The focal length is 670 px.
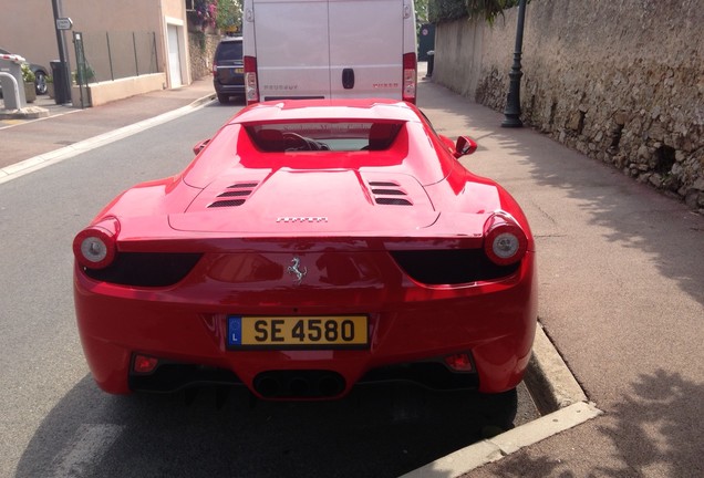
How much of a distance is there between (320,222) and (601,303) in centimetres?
245

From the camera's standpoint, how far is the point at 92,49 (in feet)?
69.7

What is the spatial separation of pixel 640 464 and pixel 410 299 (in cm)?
114

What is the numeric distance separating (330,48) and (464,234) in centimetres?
744

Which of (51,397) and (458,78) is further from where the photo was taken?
(458,78)

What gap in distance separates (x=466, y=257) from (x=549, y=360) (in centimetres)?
122

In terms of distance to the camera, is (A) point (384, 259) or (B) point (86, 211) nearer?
(A) point (384, 259)

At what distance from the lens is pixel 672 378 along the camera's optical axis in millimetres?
3354

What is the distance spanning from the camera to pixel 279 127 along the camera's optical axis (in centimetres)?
426

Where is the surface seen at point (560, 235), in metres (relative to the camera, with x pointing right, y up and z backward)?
(1.85, 0.03, -5.96)

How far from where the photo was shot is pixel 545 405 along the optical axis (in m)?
3.30

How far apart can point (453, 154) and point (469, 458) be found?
2406 millimetres

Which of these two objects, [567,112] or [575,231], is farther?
[567,112]

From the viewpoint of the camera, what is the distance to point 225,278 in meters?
2.61

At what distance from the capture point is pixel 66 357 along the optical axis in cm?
396

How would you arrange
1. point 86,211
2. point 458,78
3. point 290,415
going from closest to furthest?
point 290,415
point 86,211
point 458,78

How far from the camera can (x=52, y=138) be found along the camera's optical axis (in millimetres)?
13625

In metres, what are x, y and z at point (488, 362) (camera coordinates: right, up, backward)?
(0.56, -0.51, -2.75)

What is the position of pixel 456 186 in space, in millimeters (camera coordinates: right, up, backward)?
(507, 255, -3248)

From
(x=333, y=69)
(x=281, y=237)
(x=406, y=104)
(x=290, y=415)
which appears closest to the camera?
(x=281, y=237)

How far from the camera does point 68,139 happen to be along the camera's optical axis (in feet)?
44.5

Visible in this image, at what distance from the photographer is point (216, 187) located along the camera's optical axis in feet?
10.5

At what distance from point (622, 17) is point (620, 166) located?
2.04m
